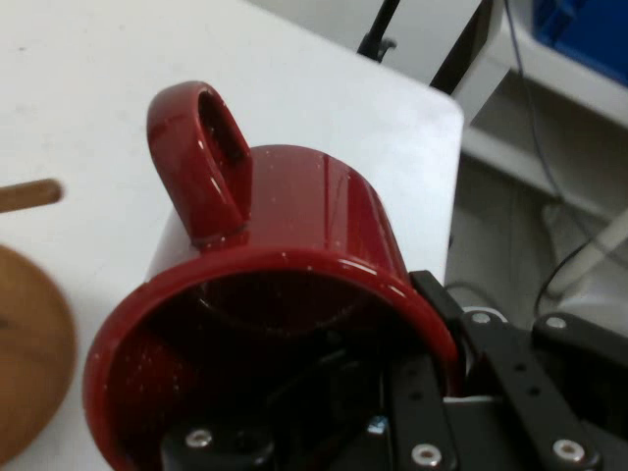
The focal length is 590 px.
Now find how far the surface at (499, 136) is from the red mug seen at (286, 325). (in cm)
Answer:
roughly 121.4 cm
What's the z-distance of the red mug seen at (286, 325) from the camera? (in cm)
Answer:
roughly 21.0 cm
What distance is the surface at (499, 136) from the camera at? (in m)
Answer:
roughly 1.321 m
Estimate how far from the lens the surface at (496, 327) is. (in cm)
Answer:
roughly 14.2 cm
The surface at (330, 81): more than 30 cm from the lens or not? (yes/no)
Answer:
yes
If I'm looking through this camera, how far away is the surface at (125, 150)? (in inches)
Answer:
roughly 17.7 in
